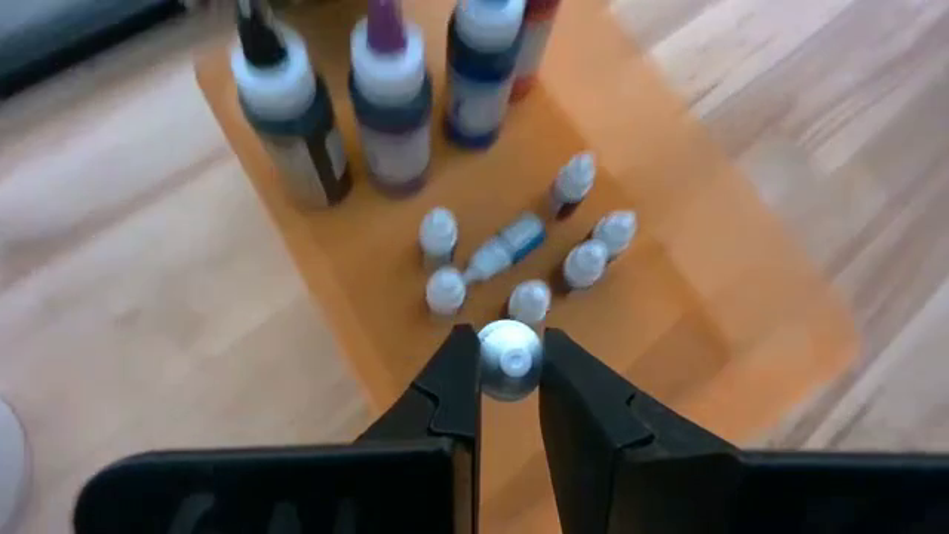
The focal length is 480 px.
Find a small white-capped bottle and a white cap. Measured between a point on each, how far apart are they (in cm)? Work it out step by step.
Small white-capped bottle: pixel (439, 224), depth ≈ 21.1 cm
White cap: pixel (447, 282), depth ≈ 20.5 cm
Gap in the image plane ≈ 2.5 cm
Depth gap = 21.1 - 20.5 = 0.6 cm
Total distance = √(gap in the image plane² + depth gap²) = √(2.5² + 0.6²) = 2.6 cm
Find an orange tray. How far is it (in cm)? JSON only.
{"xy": [713, 318], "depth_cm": 26.2}
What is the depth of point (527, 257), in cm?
25.9
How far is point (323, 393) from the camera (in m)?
0.229
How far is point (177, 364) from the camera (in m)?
0.226
